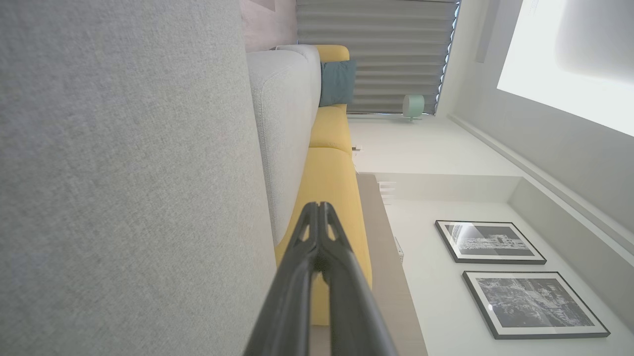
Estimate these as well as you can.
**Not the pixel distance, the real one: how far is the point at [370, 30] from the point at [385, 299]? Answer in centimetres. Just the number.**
334.5

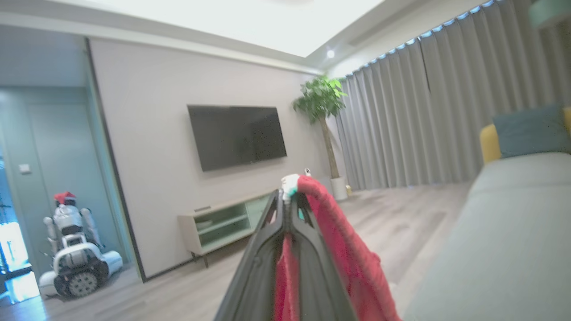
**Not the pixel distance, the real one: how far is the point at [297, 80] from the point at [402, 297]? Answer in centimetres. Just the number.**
322.0

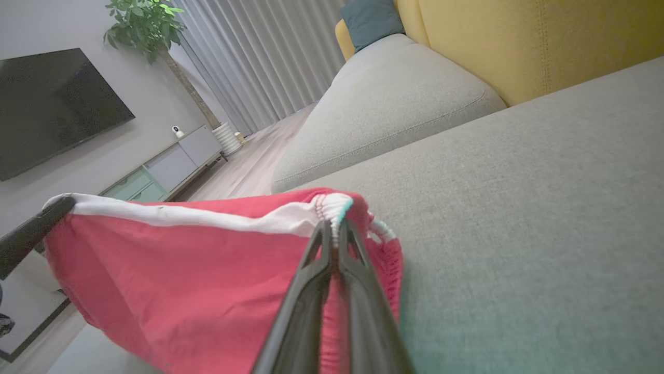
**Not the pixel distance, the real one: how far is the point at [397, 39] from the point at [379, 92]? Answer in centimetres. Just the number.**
138.0

